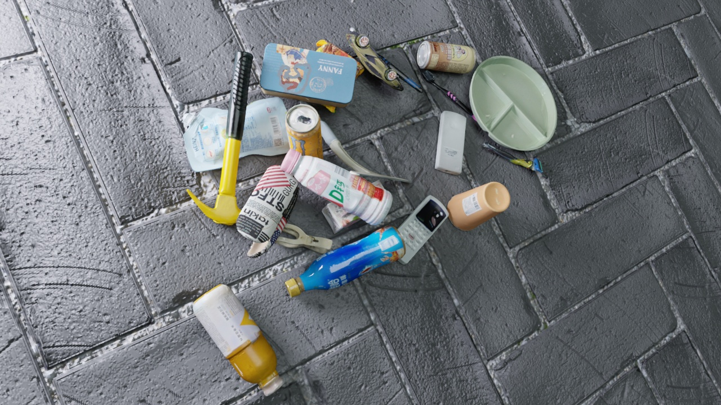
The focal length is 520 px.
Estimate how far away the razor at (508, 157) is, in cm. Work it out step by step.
Edges: (483, 147), (542, 165)
True size across the view ~ 13.4 cm
Size in the image = sqrt((542 - 483)**2 + (165 - 147)**2) = 62 px
Depth = focal length * true size / size in the image = 520 * 13.4 / 62 = 112.4 cm
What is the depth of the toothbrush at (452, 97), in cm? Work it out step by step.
Edges: (421, 70), (475, 119)
True size across the view ~ 15.9 cm
Size in the image = sqrt((475 - 421)**2 + (119 - 70)**2) = 73 px
Depth = focal length * true size / size in the image = 520 * 15.9 / 73 = 113.3 cm
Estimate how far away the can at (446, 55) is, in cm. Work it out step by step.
Edges: (416, 53), (475, 61)
True size across the view ~ 12.8 cm
Size in the image = sqrt((475 - 416)**2 + (61 - 53)**2) = 60 px
Depth = focal length * true size / size in the image = 520 * 12.8 / 60 = 110.9 cm
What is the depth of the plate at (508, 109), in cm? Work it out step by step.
Edges: (512, 57), (512, 149)
True size across the view ~ 20.6 cm
Size in the image = 149 - 57 = 92 px
Depth = focal length * true size / size in the image = 520 * 20.6 / 92 = 116.4 cm
